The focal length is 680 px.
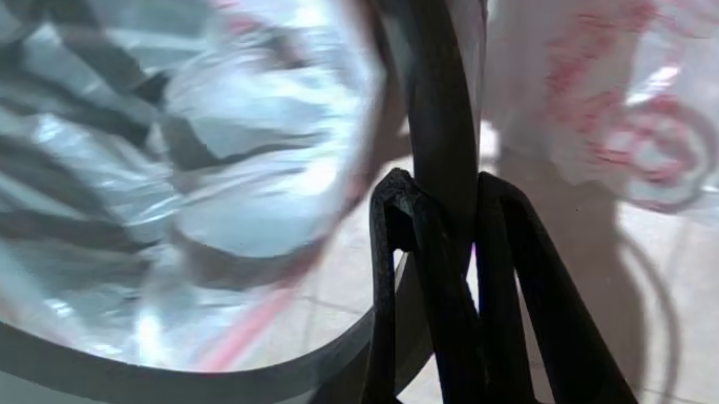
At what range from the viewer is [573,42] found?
1.383 ft

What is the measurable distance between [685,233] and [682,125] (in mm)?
136

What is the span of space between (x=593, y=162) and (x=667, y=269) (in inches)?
5.78

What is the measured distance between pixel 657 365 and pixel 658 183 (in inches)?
7.58

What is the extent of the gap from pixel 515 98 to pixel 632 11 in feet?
0.41

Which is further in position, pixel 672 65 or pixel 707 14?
pixel 672 65

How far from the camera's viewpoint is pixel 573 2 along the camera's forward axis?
1.343 ft

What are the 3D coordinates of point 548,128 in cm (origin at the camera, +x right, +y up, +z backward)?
(13.4, 5.2, -47.1)

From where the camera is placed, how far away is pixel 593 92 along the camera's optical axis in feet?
1.44

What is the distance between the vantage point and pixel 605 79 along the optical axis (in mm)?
430

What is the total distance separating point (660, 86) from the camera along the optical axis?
426 mm

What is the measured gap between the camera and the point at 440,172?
119 mm

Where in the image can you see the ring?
[51,386]

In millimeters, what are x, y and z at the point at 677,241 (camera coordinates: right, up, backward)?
(266, -33, -546)

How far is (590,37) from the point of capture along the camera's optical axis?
41.2 centimetres

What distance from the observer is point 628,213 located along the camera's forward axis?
1.805ft
